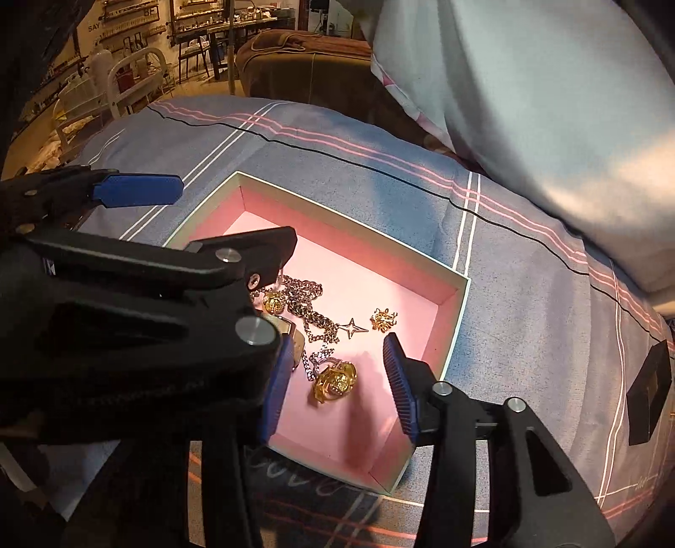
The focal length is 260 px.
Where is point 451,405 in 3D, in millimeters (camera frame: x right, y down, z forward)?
(35, 41, 67)

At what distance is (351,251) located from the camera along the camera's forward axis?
20.8cm

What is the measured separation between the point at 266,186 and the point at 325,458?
7.92 inches

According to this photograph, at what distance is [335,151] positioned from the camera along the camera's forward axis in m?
0.288

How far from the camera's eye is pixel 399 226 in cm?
23.9

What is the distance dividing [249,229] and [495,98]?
344 mm

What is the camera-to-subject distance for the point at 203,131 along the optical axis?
305 millimetres

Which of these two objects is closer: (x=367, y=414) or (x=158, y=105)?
(x=367, y=414)

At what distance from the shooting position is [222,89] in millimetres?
2044

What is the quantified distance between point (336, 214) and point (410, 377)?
12.7cm

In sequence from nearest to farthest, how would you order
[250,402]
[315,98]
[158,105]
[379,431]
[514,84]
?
[250,402]
[379,431]
[514,84]
[158,105]
[315,98]

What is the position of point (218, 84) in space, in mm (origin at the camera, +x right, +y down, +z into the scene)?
(-1357, -2168, 2166)

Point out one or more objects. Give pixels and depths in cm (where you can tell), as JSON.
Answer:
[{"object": "silver chain", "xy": [312, 316]}, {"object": "small black box", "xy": [649, 392]}, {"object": "pink-lined box", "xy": [350, 248], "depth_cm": 20.5}, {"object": "gold ornament", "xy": [335, 381], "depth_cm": 15.9}]

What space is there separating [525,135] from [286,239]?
1.119 feet

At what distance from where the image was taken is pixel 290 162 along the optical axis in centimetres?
27.7

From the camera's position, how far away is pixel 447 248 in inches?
9.33

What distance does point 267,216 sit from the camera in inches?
8.73

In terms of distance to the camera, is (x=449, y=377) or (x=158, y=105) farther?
(x=158, y=105)
